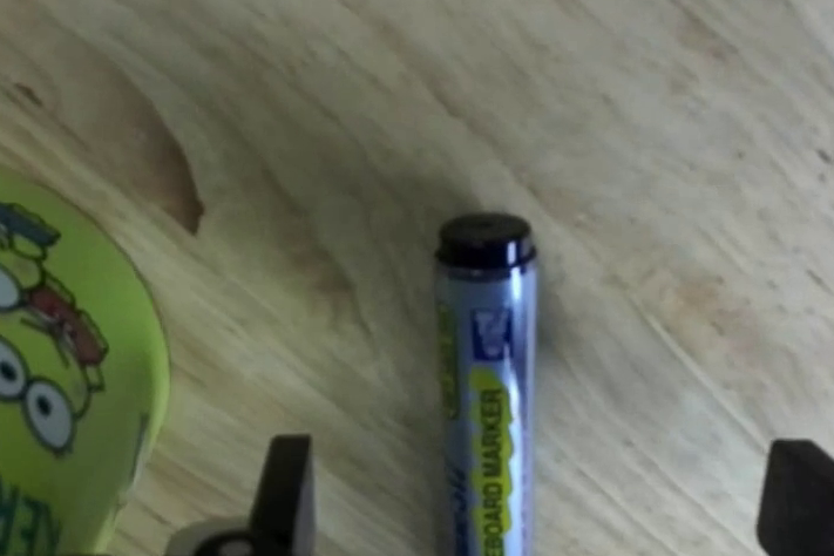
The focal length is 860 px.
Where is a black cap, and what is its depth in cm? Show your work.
Position in the image: (485, 237)
Edge pixels: (440, 241), (531, 241)
Apparent size = 531 - 440 = 91 px
Real size ≈ 1.6 cm
Depth = focal length · real size / apparent size = 860 · 1.6 / 91 = 15.1 cm
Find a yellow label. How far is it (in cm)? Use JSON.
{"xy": [489, 392], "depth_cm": 15.9}
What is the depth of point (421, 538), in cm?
19.9
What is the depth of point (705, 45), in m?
0.147
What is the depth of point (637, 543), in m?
0.197
